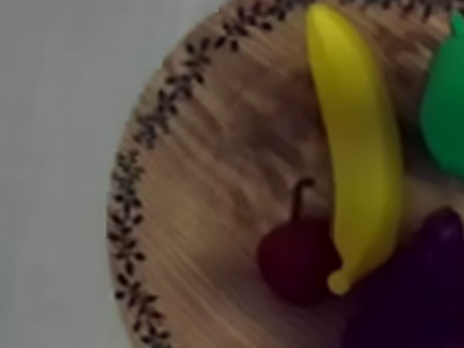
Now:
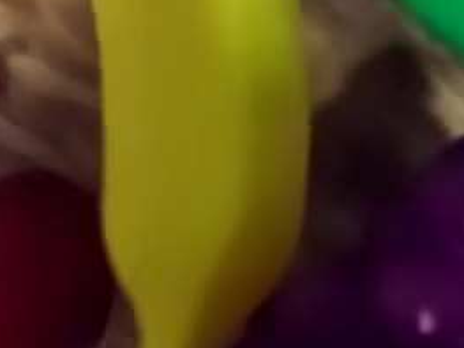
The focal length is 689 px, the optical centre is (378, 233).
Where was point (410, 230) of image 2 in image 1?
[439, 228]
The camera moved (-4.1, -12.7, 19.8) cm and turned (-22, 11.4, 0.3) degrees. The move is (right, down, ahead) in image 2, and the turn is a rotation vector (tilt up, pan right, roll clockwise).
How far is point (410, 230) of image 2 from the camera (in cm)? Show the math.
In image 1: (439, 228)
Lens distortion: small
With the camera's turn undone = (439, 228) rotated by (22, -11.4, -0.3) degrees = (298, -52)
Parallax in y = -52 - 230 = -282 px
Pixels from centre = -52 - 233 = -285 px
Depth = (focal length * move down - pixels from centre * move ahead) / parallax = (689 * (-12.7) - (-285) * 19.8) / (-282) = (-8750.3 - (-5643)) / (-282) = -3107.3 / (-282) = 11.0 cm
